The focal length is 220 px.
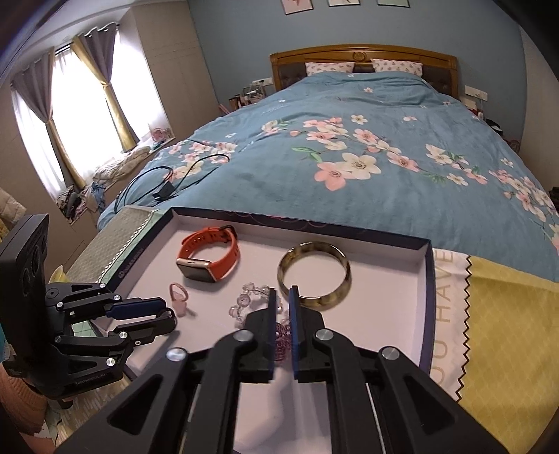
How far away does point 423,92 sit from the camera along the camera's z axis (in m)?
0.946

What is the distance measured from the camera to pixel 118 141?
1.717 metres

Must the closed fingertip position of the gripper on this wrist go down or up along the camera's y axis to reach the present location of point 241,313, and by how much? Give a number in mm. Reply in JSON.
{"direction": "down", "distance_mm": 20}

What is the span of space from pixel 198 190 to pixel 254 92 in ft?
7.076

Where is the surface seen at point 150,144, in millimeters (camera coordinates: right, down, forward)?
(-1466, -1095, 1913)

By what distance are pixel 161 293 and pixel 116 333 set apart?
82 millimetres

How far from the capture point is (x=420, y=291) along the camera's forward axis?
0.141 m

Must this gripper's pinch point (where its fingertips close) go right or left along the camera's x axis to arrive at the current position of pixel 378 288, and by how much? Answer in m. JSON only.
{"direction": "right", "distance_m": 0.078}

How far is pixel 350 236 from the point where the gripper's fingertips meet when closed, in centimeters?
8.5

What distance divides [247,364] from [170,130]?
255.9cm

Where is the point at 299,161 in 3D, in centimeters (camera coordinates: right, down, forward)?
(3.9, -16.8, 42.5)

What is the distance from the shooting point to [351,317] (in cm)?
14.8

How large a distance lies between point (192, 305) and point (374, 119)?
31.47 inches

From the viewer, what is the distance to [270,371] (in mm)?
65

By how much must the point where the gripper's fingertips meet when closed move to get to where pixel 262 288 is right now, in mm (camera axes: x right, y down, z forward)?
(-15, 1, 43)

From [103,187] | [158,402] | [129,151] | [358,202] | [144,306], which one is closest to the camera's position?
[158,402]

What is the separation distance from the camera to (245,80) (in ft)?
6.441

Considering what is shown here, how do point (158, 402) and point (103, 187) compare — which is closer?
point (158, 402)

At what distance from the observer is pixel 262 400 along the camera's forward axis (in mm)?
118

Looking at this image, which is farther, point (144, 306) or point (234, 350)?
point (144, 306)

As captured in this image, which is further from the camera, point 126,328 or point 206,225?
point 206,225

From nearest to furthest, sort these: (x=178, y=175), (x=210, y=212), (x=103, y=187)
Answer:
1. (x=210, y=212)
2. (x=178, y=175)
3. (x=103, y=187)

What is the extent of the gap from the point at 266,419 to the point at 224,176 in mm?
459

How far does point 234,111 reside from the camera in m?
1.154

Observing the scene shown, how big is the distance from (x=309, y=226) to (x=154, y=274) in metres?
0.185

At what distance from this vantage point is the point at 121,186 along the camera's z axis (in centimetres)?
158.6

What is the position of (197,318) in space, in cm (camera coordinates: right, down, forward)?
(-7.4, 6.8, 17.2)
